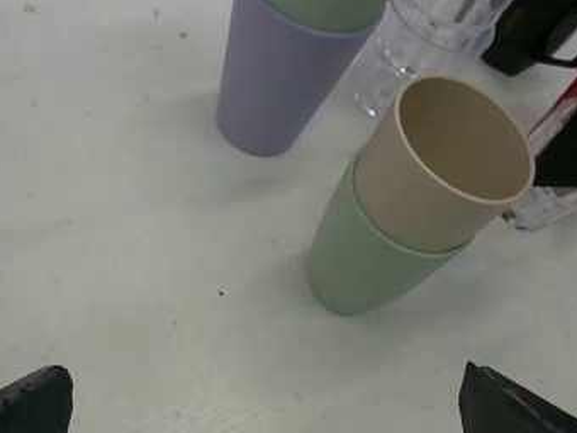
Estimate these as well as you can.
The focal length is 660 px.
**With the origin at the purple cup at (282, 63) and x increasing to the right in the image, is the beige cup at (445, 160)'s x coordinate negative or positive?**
Positive

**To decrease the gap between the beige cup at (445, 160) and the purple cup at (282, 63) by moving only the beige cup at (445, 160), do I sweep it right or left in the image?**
Left

